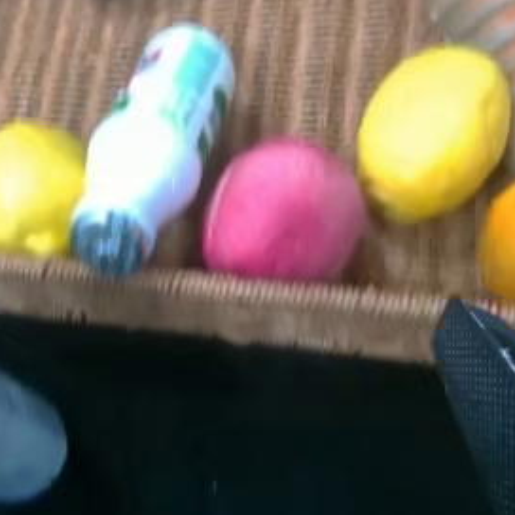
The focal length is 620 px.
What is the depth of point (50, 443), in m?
0.28
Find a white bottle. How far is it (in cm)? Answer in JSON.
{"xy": [154, 141], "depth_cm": 25.3}
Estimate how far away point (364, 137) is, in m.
0.28
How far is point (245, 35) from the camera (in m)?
0.36
